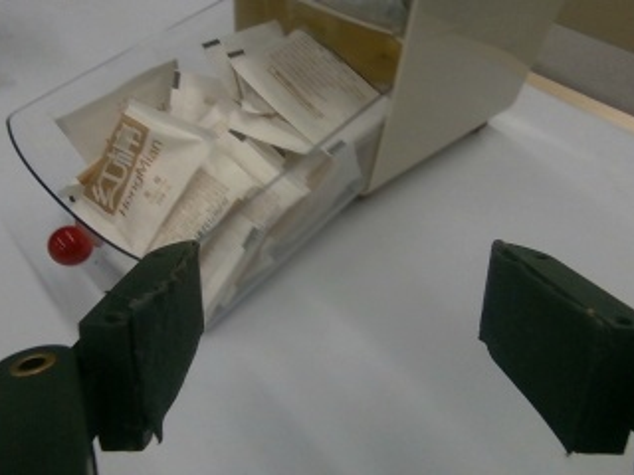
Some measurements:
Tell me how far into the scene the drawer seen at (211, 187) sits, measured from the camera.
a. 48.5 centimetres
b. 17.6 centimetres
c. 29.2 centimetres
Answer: b. 17.6 centimetres
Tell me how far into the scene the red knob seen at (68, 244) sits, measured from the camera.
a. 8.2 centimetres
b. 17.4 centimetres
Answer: b. 17.4 centimetres
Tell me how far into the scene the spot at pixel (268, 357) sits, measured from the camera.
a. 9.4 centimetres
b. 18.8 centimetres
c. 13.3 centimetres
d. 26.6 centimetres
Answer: b. 18.8 centimetres
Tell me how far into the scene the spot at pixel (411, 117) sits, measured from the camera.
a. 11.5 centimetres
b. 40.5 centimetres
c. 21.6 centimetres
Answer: c. 21.6 centimetres
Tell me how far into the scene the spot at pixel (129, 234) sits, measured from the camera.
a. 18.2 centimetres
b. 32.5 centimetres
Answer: a. 18.2 centimetres
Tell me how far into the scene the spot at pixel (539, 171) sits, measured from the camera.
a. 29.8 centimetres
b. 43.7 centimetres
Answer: a. 29.8 centimetres
